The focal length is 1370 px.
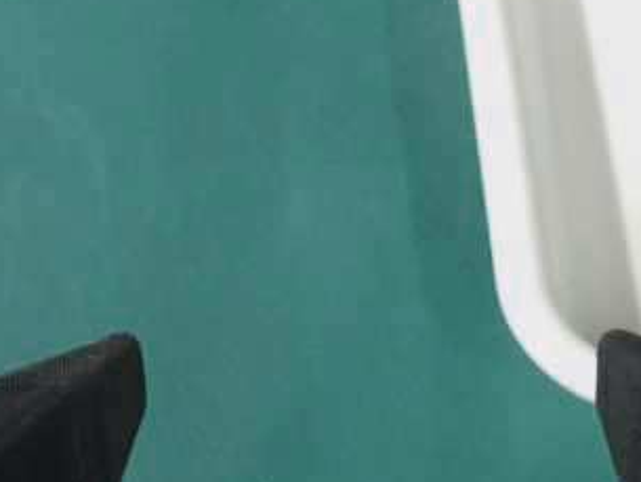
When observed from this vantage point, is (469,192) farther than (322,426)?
Yes

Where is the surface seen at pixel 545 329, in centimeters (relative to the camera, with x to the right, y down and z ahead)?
(4.7, 1.9, 28.6)

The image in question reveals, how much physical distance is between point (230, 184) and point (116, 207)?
2.8 cm

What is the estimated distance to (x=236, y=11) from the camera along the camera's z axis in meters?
0.361

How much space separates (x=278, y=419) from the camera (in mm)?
311

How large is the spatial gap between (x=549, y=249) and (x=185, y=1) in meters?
0.121

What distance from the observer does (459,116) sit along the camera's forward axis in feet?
1.143

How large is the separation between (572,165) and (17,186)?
137mm

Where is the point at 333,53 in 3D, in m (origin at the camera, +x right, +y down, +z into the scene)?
(0.003, -0.048, 0.356)

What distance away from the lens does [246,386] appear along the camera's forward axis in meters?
0.314

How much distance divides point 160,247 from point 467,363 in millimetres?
78

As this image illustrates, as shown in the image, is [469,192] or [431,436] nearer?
[431,436]

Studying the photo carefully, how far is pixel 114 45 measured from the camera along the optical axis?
14.01 inches

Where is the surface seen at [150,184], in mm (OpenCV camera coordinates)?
(-42, -14, 338)

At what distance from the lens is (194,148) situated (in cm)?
34.2

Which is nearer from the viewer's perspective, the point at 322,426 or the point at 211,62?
the point at 322,426

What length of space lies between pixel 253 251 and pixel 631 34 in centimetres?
11.8

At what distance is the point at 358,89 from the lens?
13.84 inches

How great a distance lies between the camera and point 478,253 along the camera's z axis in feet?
1.086

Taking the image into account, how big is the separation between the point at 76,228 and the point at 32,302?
0.070ft

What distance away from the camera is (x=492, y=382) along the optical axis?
12.43 inches
